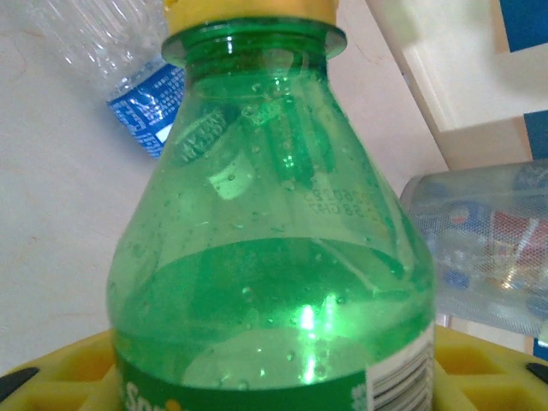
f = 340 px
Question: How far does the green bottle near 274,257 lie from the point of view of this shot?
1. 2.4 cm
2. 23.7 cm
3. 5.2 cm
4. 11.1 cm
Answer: 3

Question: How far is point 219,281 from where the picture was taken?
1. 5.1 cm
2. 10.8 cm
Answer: 1

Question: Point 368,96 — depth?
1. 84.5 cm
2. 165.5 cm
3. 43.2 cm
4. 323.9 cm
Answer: 3

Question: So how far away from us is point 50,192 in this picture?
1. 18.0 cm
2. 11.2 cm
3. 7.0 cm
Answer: 1

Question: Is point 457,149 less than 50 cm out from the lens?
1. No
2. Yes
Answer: 1

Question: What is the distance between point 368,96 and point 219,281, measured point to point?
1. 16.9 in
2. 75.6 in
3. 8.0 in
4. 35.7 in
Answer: 1

